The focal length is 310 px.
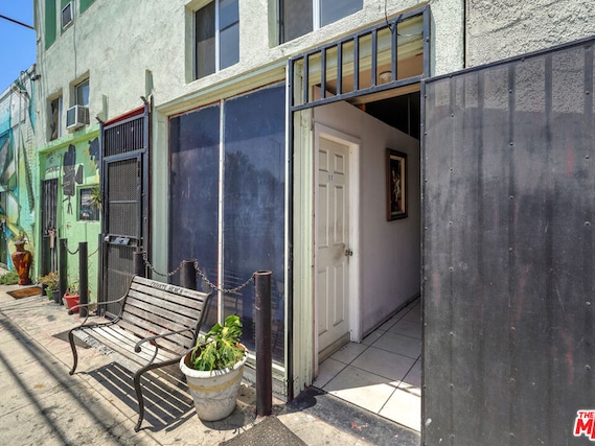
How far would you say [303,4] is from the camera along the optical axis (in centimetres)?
284

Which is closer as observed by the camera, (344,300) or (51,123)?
(344,300)

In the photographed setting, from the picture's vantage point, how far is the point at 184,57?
11.7 ft

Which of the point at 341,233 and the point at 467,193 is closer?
the point at 467,193

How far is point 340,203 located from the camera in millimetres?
3757

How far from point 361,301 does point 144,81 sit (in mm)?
4076

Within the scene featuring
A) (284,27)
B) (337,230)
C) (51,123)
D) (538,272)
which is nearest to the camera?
(538,272)

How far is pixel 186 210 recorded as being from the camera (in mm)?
3850

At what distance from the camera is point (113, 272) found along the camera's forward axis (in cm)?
469

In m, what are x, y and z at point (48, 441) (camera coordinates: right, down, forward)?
(-1.81, 1.59, 2.20)

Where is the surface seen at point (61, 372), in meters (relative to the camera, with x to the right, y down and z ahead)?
(-2.46, 1.56, 3.15)

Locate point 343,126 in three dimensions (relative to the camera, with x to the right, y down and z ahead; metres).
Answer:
(0.52, -1.10, 3.54)

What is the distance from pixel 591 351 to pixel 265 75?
3.00 meters

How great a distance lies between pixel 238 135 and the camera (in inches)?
128

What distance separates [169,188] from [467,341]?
3687 millimetres

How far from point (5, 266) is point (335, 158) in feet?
35.7

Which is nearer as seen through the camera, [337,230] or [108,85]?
[337,230]

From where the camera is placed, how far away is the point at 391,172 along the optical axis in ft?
15.6

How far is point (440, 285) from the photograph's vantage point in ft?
6.17

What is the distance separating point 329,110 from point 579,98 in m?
2.09

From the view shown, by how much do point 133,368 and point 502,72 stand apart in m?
3.24

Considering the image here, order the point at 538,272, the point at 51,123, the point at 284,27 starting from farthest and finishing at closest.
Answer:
the point at 51,123
the point at 284,27
the point at 538,272

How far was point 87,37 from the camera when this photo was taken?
205 inches
